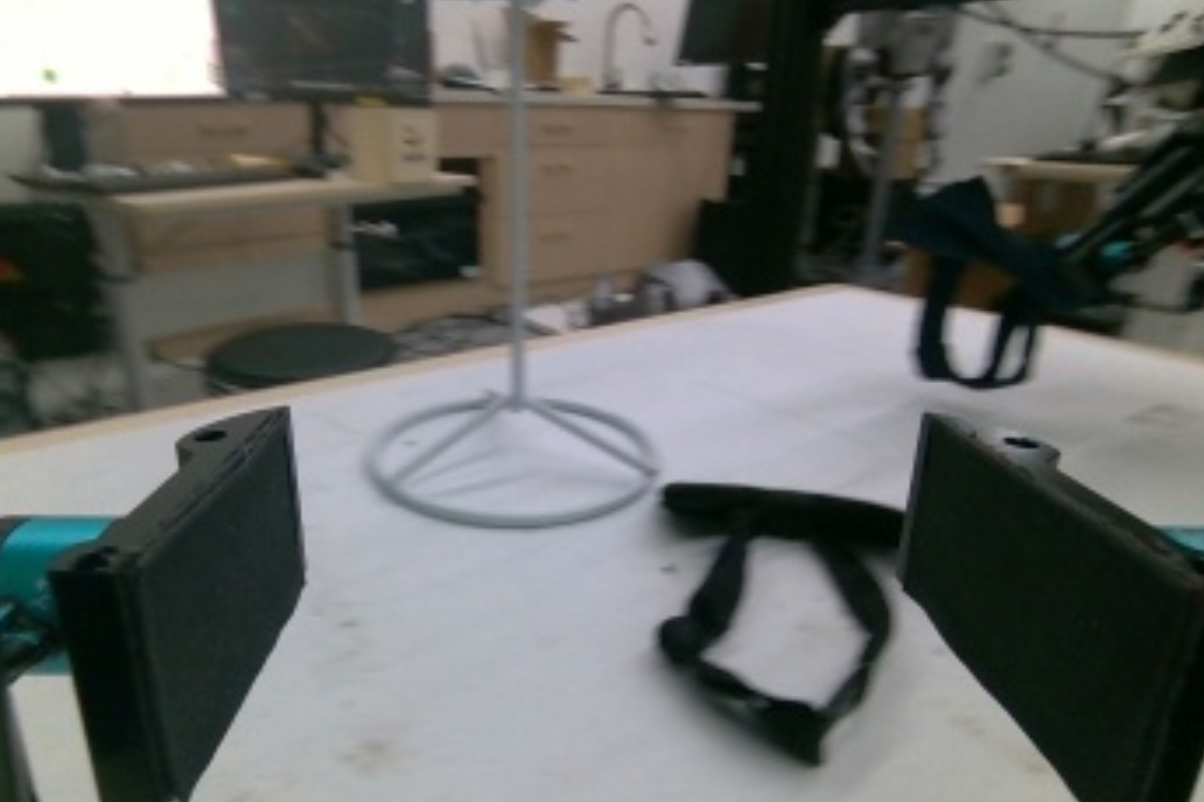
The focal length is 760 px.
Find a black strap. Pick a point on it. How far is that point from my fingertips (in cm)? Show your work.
Where the fingertips would meet: pixel (590, 462), depth ≈ 11.4 cm
Black strap: pixel (838, 523), depth ≈ 28.8 cm
Forward = object depth - fingertip depth = 28.8 - 11.4 = 17.4 cm
Right of the fingertips ≈ 10.9 cm
Down from the fingertips ≈ 3.5 cm
Total distance = √(forward² + right² + down²) = √(17.4² + 10.9² + 3.5²) = 20.8 cm
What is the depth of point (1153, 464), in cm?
37.2
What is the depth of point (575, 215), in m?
3.15
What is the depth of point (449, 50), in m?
2.90
